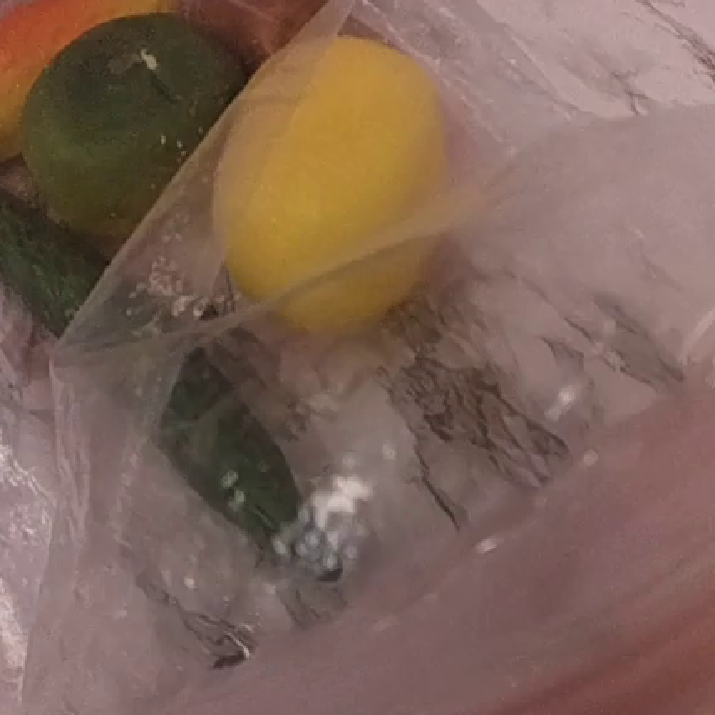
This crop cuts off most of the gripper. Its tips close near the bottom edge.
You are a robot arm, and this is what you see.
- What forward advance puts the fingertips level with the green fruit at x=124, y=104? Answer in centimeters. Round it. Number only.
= 10
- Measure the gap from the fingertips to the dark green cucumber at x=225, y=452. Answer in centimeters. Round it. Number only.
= 8
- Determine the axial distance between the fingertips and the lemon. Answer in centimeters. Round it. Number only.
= 8
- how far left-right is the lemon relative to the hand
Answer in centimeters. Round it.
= left: 2
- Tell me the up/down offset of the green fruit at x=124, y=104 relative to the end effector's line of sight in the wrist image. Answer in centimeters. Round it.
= up: 10
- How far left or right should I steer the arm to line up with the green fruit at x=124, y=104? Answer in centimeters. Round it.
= left: 8
